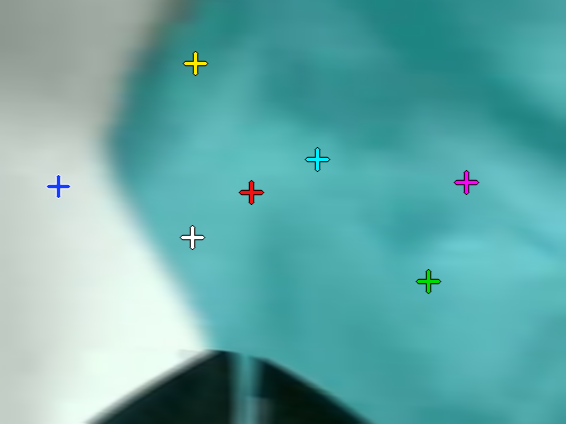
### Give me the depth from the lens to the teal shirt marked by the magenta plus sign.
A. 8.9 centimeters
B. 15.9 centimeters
B

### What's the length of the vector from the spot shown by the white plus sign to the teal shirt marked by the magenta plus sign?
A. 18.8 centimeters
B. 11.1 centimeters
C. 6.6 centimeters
C

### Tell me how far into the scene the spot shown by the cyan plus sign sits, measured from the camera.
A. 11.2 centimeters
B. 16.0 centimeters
B

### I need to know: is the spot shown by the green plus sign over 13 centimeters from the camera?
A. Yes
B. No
A

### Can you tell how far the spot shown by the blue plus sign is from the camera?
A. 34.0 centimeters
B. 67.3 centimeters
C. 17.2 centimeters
C

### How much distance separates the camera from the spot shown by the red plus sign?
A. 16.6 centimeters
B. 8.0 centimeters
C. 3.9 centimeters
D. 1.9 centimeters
A

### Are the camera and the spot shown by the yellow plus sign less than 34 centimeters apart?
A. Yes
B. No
A

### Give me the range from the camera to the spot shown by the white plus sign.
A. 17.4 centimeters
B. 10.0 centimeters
A

